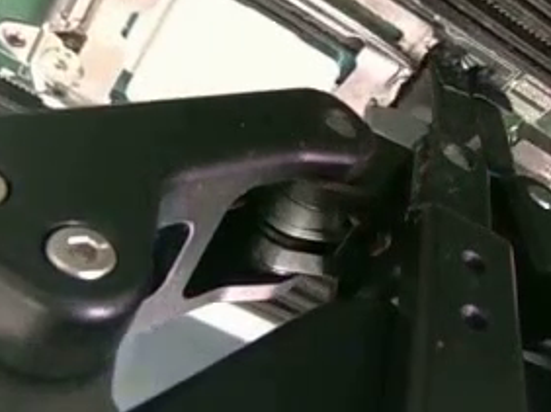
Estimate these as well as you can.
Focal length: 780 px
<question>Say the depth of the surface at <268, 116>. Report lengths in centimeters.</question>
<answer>Roughly 10.4 centimeters.</answer>
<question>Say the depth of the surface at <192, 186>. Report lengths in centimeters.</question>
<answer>Roughly 9.0 centimeters.</answer>
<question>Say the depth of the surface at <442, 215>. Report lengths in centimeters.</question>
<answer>Roughly 9.5 centimeters.</answer>
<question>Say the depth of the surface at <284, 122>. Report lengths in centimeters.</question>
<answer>Roughly 10.5 centimeters.</answer>
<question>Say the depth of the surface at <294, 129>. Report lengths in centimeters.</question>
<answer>Roughly 10.3 centimeters.</answer>
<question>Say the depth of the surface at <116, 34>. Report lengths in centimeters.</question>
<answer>Roughly 17.9 centimeters.</answer>
